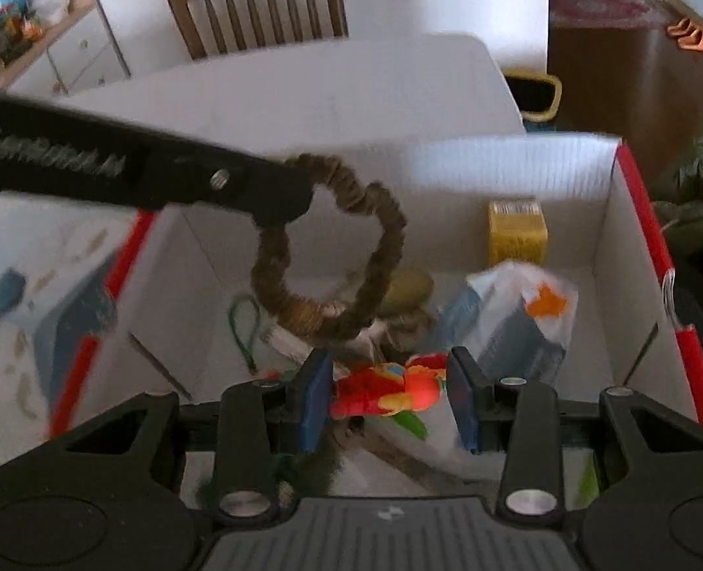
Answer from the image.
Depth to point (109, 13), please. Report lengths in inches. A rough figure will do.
The depth is 47 inches.
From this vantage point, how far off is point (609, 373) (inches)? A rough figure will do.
About 10 inches from the camera.
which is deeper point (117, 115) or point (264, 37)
My answer is point (264, 37).
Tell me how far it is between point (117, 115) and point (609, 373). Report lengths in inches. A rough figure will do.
Somewhere around 26 inches.
